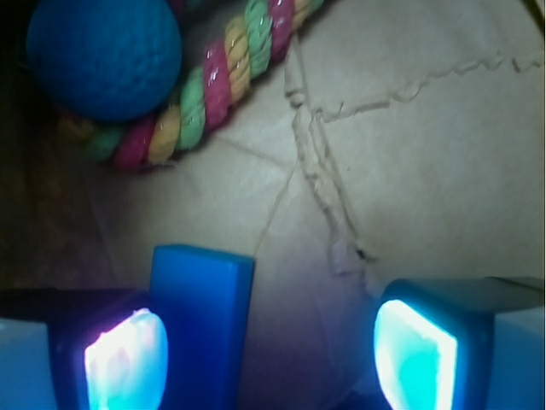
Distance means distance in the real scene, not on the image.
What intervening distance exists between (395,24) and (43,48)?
0.372 feet

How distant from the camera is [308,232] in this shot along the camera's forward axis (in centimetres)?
10.1

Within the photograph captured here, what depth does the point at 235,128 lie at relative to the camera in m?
0.10

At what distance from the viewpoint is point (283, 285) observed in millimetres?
102

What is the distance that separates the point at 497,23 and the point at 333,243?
0.11 m

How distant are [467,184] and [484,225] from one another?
0.01 m

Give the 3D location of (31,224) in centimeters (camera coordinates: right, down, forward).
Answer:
(-8.1, 0.5, 9.4)

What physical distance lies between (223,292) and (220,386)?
3.1cm

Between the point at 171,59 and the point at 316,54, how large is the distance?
0.179ft

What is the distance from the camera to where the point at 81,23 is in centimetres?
6.0

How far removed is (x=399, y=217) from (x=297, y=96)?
0.186 ft

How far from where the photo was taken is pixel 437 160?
0.318ft

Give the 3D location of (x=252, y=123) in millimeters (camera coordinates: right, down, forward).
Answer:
(-3, -32, 104)

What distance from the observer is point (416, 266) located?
97 millimetres

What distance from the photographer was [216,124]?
9.8 cm

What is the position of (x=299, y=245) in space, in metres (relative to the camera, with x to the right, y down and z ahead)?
(0.014, 0.013, 0.102)

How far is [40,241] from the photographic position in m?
0.10

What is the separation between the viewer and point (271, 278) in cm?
10.2
